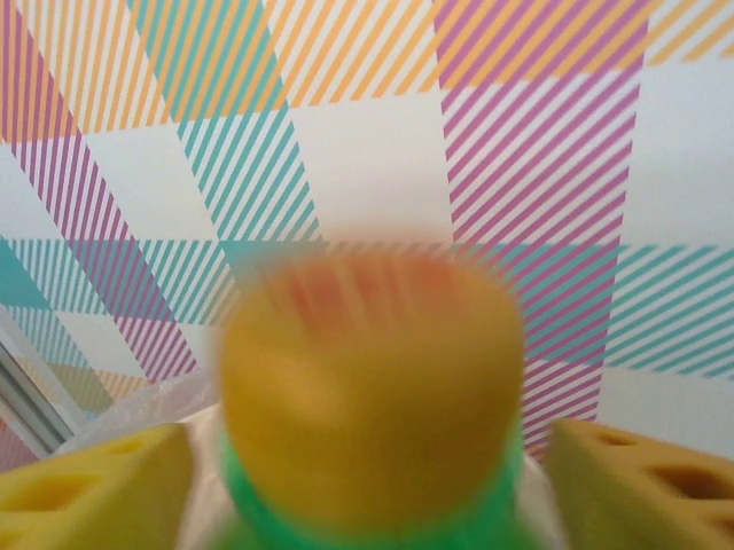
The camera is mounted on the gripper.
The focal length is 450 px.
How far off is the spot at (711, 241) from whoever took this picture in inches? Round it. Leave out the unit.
9
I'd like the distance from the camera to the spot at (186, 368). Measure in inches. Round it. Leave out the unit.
18
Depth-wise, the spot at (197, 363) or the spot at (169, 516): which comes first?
spot at (169, 516)
